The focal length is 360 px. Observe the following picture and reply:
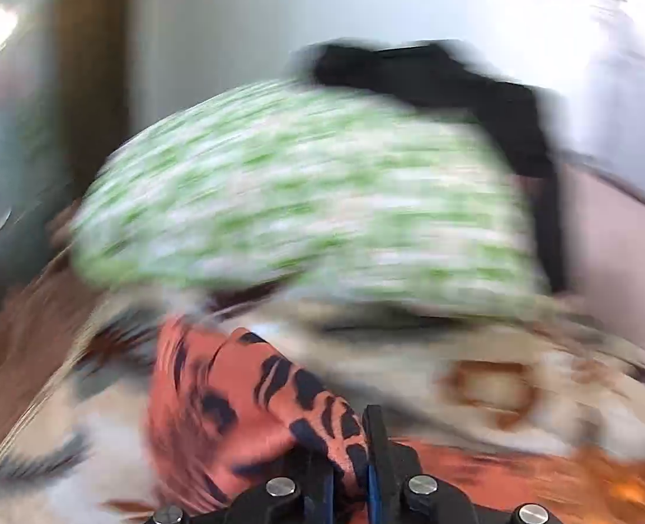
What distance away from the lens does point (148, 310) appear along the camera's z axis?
359 mm

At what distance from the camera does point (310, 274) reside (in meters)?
0.358

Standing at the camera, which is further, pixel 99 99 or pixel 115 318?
pixel 99 99

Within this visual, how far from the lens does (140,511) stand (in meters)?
0.197

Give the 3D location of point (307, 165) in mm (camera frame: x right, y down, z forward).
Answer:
(-14, -88, 320)

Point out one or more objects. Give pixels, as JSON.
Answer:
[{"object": "garment", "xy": [251, 407]}]

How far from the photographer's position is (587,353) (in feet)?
1.212

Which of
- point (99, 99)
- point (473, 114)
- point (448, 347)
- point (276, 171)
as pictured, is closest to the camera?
point (276, 171)

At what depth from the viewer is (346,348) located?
326 millimetres

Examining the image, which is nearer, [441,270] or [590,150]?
[441,270]

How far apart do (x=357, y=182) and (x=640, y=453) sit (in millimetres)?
443

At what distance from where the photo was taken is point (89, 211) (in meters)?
0.328

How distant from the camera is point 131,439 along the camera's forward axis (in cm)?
24.6

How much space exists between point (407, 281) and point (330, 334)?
0.090m

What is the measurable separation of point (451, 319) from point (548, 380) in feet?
0.454

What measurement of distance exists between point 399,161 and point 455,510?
0.315 m

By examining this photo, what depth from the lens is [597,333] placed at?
0.396 m

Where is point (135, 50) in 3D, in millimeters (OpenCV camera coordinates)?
(-460, -543, 697)
